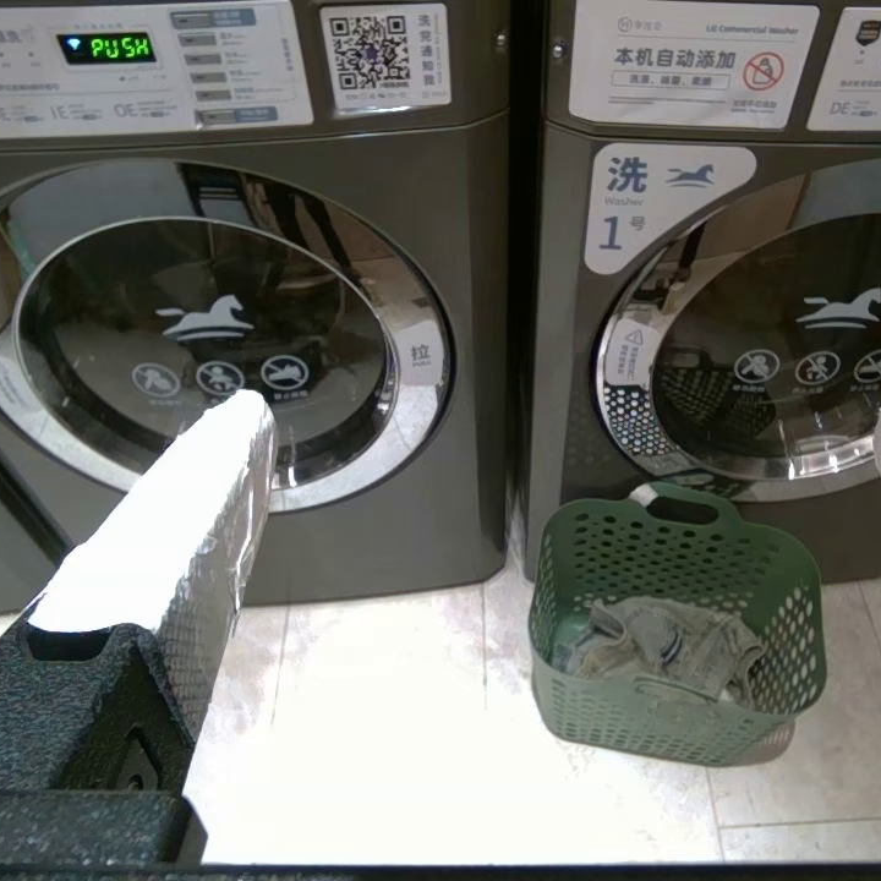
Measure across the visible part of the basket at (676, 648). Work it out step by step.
Actual span ~ 40.3 cm
Endpoints: (659, 759), (702, 492)
Apparent span = sqrt((702 - 659)**2 + (759 - 492)**2) = 270 px
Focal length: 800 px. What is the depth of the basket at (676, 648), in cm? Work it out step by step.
Depth = focal length * actual span / apparent span = 800 * 40.3 / 270 = 119.4 cm
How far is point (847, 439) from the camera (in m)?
1.079
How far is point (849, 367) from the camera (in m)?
0.978
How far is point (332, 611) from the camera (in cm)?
136.9
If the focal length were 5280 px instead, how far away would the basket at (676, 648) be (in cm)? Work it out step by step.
Depth = focal length * actual span / apparent span = 5280 * 40.3 / 270 = 788.1 cm
